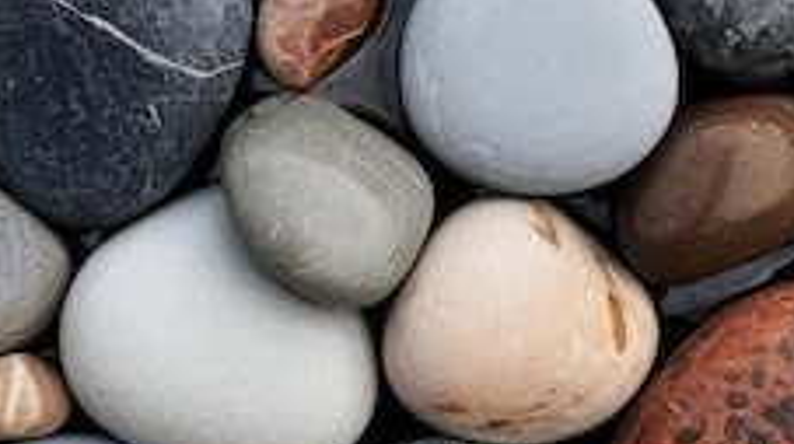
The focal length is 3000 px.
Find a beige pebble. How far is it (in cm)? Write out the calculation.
Pixel: (515, 326)
Edge pixels: (386, 323), (655, 333)
Apparent size = √((655 − 386)² + (333 − 323)²) = 269 px
Physical size ≈ 3.8 cm
Depth = focal length × physical size ÷ apparent size = 3000 × 3.8 ÷ 269 = 42.4 cm
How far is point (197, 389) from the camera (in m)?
0.421
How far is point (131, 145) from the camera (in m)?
0.424
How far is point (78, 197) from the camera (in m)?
0.426
